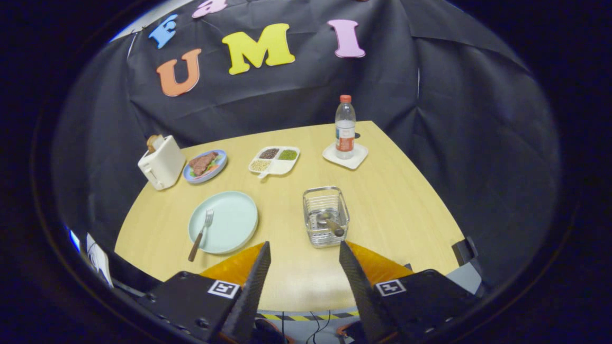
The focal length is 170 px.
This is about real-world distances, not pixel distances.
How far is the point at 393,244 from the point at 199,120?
1.118m

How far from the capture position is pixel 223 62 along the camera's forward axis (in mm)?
643

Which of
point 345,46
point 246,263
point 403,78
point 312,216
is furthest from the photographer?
point 403,78

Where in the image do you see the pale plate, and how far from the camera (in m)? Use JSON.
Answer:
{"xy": [231, 214], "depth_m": 0.409}

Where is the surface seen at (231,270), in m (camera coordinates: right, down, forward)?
(-0.050, 0.074, 0.086)

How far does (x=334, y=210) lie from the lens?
1.163ft

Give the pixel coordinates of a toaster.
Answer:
(161, 162)

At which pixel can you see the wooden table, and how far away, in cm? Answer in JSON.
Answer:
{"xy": [389, 209], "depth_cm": 36.2}

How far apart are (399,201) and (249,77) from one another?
924 millimetres

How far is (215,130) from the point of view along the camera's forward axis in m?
0.900

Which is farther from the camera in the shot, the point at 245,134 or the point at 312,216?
the point at 245,134

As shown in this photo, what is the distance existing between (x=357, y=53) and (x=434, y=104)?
1.699ft

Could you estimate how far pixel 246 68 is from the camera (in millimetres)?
699

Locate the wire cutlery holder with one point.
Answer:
(326, 215)

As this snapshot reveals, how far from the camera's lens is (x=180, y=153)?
64.3cm

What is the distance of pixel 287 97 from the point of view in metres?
0.833

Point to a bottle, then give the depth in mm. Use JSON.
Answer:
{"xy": [345, 128], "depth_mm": 465}

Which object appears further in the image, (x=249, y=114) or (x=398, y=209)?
(x=249, y=114)

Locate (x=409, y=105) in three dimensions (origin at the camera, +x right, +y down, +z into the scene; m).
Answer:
(0.605, -0.450, 0.789)

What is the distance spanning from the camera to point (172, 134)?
2.751ft

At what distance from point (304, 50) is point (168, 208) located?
1016mm

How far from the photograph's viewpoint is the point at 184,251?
307 mm

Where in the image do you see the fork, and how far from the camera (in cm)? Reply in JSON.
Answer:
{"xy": [201, 234], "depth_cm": 33.0}
